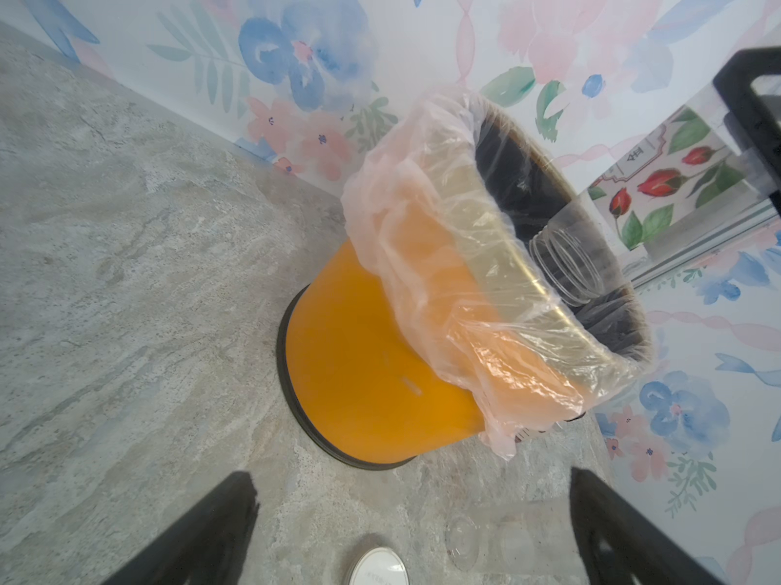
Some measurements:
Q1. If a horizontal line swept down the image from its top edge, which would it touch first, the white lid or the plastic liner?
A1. the plastic liner

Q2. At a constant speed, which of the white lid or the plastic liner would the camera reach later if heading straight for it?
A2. the white lid

